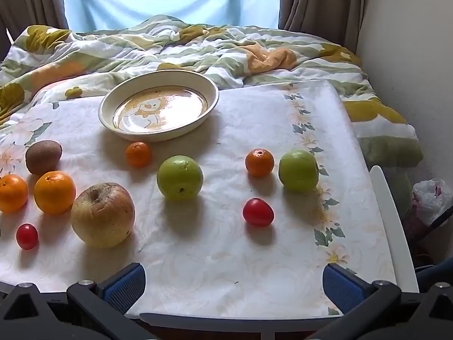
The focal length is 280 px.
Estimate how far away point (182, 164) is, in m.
0.302
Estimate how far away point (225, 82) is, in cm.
76.9
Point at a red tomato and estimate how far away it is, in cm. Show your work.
Position in the image: (258, 213)
Endpoints: (244, 206), (272, 220)
Size in pixels = √((272 - 244)² + (220 - 206)²) = 31 px
Real size ≈ 3.4 cm
Depth = focal length × real size / size in pixels = 280 × 3.4 / 31 = 30.7 cm
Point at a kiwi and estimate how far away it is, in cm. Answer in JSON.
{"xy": [44, 154], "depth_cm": 33.9}
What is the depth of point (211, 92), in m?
0.441
